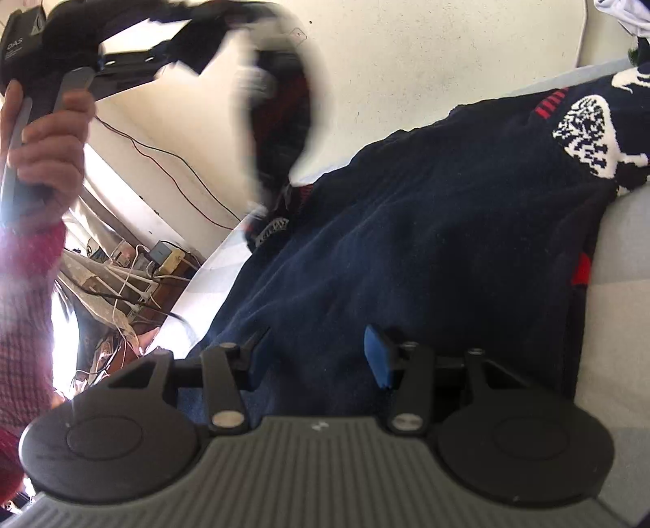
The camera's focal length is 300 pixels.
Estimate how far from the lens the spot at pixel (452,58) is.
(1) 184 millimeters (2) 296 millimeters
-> 2
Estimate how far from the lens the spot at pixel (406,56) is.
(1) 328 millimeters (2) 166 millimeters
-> 1
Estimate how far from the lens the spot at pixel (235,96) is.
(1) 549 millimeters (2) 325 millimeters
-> 1
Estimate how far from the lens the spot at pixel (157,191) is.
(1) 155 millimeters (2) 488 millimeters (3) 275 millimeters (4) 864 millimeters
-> 4
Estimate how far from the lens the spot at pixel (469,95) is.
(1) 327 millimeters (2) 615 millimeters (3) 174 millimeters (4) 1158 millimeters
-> 1
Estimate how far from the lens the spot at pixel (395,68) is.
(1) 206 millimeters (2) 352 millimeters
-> 2
